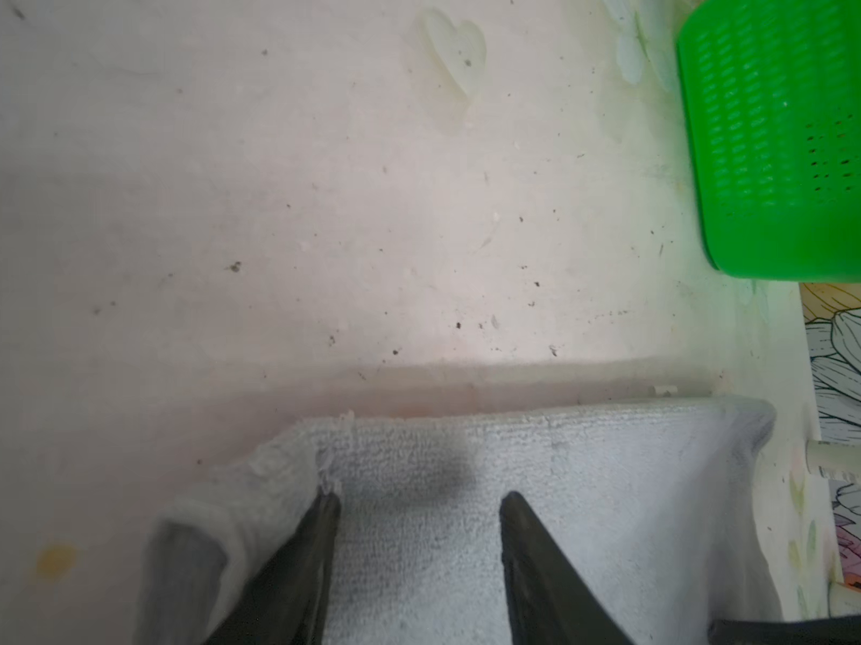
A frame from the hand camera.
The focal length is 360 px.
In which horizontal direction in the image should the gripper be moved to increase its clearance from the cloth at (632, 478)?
Left.

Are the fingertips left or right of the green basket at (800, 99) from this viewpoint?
Left.

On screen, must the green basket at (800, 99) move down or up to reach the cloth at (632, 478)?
Down.

